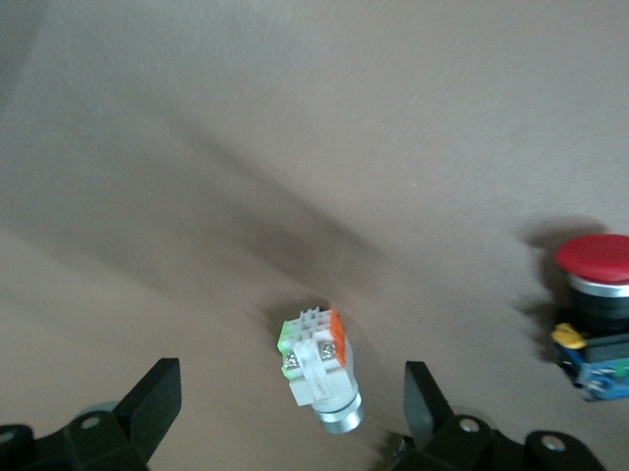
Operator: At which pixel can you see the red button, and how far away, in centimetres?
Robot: 599,299, 17cm
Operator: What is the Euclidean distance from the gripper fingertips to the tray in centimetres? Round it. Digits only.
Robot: No tray in this image.
